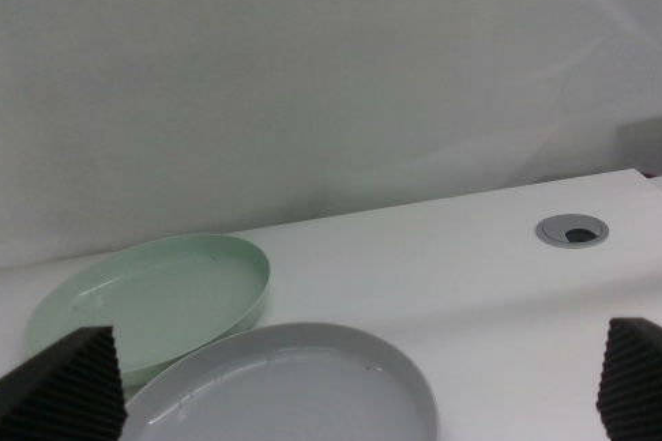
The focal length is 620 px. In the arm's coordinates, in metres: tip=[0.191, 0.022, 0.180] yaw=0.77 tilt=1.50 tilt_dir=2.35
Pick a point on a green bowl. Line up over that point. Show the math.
Green bowl: at (157, 304)
Where the gripper would land: below the picture
Offset right in the picture ≈ -0.179 m
Offset up in the picture ≈ 0.335 m
Picture right, in the arm's axes = (cos(yaw), sin(yaw)) = (cos(0.77), sin(0.77)) = (0.718, 0.696)
Picture up, in the arm's axes = (-sin(yaw), cos(yaw)) = (-0.696, 0.718)
Move = offset right × picture right + offset up × picture up = -0.179 × (0.718, 0.696) + 0.335 × (-0.696, 0.718) = (-0.362, 0.116) m
Goal = tip + move = (0.191, 0.022) + (-0.362, 0.116) = (-0.171, 0.138) m
Distance to move = √((-0.362)² + 0.116²) = 0.380 m
Lined up already (within 0.02 m)? 0.380 ≥ 0.02, so no
